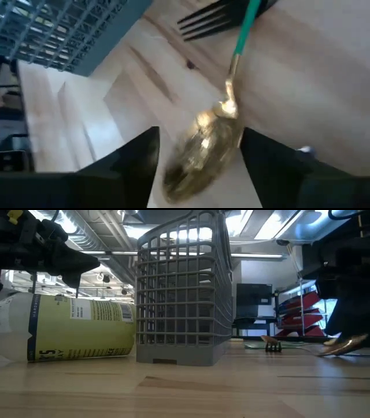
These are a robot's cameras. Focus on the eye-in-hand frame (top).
Query: The green-handled gold spoon at (209, 144) sideways from the fingers: how far, in centimetres? Format: JSON Positive means right.
Result: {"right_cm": 0.5}
Query: fingertips to the green-handled gold spoon at (209, 144), forward component along the approach axis only, in centimetres? Format: JSON
Result: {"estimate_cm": 0.5}
